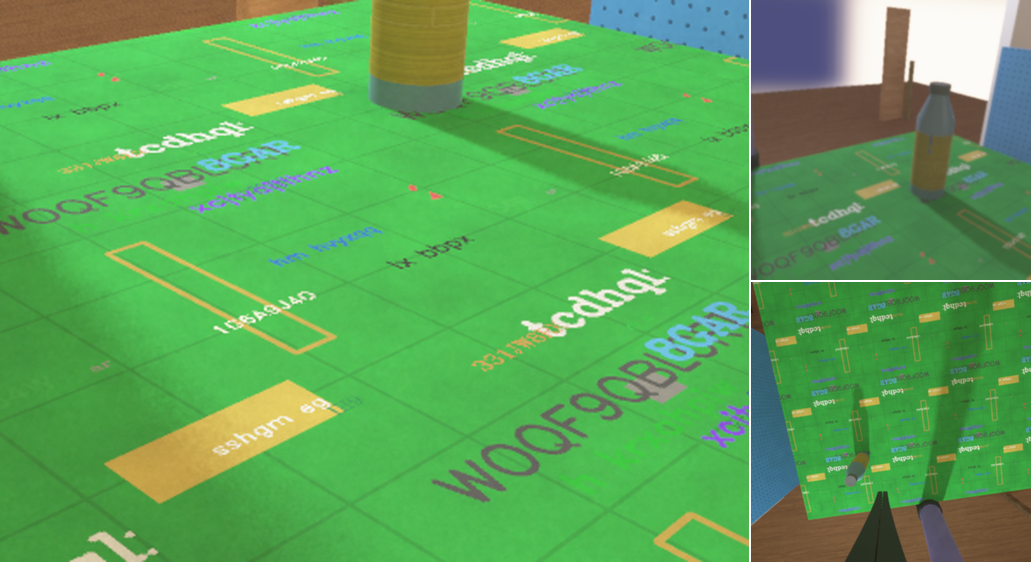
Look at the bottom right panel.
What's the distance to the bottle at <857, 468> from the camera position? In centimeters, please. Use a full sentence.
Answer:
The bottle at <857, 468> appears at a camera distance of 42.1 cm.
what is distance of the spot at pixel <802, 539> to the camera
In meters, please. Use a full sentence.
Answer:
Looking through the camera, the spot at pixel <802, 539> is about 1.599 m away.
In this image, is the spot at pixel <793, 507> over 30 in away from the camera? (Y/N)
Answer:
Y
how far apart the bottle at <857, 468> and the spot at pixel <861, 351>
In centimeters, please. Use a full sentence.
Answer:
The 3D distance between the bottle at <857, 468> and the spot at pixel <861, 351> comes to 37.7 cm.
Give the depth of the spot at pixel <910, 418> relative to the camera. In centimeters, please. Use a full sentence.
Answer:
The range from the camera to the spot at pixel <910, 418> is 53.4 cm.
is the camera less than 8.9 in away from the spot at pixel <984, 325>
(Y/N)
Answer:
N
